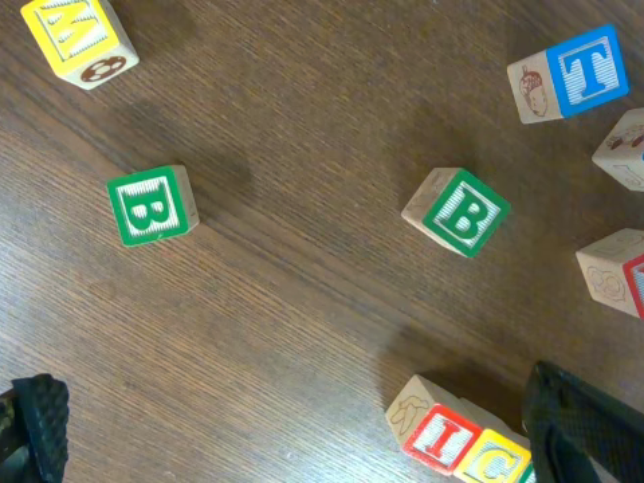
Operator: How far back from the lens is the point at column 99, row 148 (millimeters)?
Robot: 203 mm
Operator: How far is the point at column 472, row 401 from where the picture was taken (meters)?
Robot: 0.248 m
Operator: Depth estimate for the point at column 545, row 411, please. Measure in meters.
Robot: 0.084 m
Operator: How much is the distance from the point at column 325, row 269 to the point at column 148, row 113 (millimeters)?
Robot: 116 mm
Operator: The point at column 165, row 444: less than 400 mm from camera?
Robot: yes
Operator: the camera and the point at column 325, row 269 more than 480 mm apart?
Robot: no
